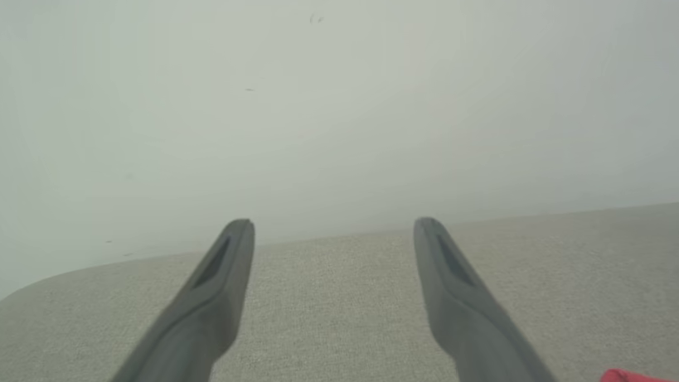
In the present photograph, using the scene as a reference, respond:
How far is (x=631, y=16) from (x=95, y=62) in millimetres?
812

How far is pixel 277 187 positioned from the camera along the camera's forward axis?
677 millimetres

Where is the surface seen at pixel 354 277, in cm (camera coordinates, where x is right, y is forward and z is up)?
(1.5, 40.8, -8.7)

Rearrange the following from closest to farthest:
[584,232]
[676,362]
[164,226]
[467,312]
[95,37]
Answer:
[467,312]
[676,362]
[584,232]
[95,37]
[164,226]

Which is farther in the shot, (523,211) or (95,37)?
(523,211)

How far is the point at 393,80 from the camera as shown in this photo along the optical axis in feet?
2.065

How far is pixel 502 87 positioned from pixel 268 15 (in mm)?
377

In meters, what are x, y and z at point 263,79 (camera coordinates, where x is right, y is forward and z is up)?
(-0.114, 0.613, 0.166)

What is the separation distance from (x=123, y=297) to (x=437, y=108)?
0.507m

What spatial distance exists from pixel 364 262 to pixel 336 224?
0.277 meters

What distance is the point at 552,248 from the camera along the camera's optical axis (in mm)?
429

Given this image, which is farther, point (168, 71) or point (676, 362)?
point (168, 71)

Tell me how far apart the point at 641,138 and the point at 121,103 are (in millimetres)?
865

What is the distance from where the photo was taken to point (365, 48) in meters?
0.609

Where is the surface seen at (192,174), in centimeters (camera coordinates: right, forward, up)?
(-23.6, 66.0, 2.7)

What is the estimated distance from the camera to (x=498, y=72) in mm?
637

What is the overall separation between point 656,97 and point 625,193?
0.584ft

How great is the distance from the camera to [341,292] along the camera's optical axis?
1.256ft

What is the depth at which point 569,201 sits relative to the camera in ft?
2.404

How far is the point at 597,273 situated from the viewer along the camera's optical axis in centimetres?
37.9

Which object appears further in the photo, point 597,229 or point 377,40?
point 377,40

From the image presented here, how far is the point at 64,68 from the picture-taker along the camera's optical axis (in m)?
0.585

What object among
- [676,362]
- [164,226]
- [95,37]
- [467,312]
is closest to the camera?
[467,312]
